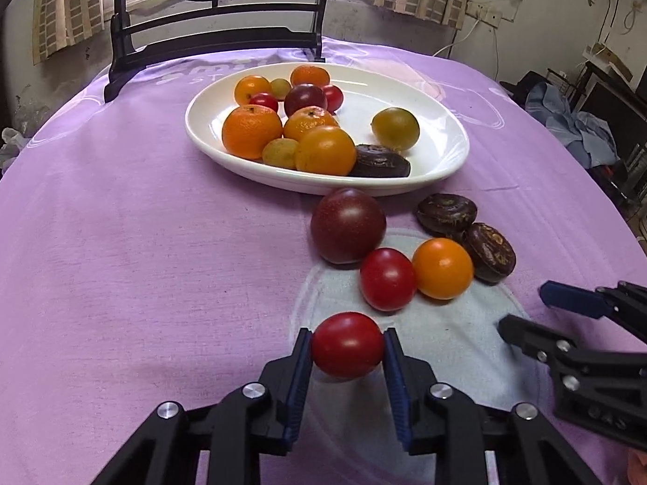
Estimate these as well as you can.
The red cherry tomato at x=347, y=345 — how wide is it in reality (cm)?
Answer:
2.8 cm
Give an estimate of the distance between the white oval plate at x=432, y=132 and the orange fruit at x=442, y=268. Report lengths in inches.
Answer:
7.2 in
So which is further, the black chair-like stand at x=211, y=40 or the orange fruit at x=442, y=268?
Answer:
the black chair-like stand
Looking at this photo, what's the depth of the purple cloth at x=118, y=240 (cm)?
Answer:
14.3 cm
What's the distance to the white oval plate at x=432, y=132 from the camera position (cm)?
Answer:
26.0 cm
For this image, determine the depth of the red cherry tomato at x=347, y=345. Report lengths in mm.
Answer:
107 mm
